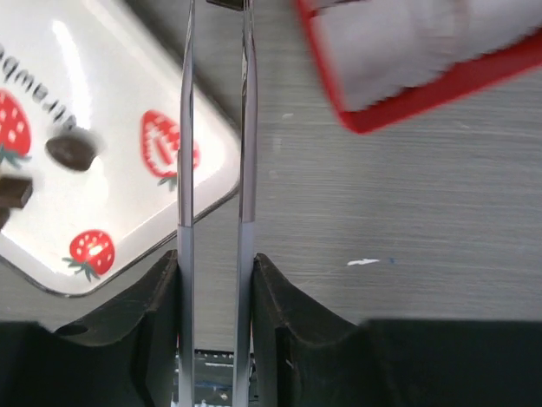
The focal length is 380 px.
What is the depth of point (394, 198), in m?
0.321
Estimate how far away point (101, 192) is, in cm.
33.0
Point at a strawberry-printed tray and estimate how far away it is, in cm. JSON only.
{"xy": [62, 65], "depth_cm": 27.1}
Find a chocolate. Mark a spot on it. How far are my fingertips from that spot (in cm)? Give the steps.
Where the fingertips would meet: at (214, 258), depth: about 14.9 cm
Chocolate: at (10, 194), depth: about 31.1 cm
Ahead = object depth - fingertip depth = 31.1 - 14.9 = 16.2 cm
Right of the fingertips: about -17.3 cm
Down from the fingertips: about -3.3 cm
Total distance = sqrt(ahead^2 + right^2 + down^2) = sqrt(16.2^2 + (-17.3)^2 + (-3.3)^2) = 23.9 cm
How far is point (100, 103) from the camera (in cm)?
28.5
